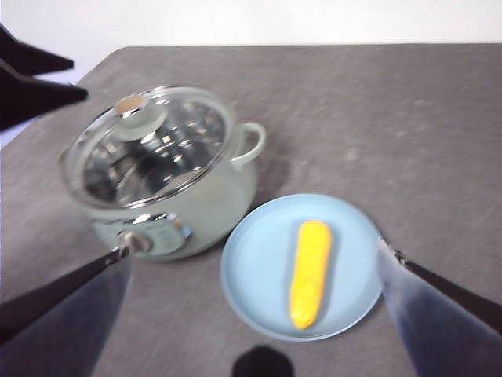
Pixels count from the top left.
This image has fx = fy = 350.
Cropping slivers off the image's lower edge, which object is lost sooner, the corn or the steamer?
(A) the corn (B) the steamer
(A)
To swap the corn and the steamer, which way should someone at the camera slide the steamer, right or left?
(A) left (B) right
(B)
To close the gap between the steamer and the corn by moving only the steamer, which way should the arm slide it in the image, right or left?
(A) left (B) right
(B)
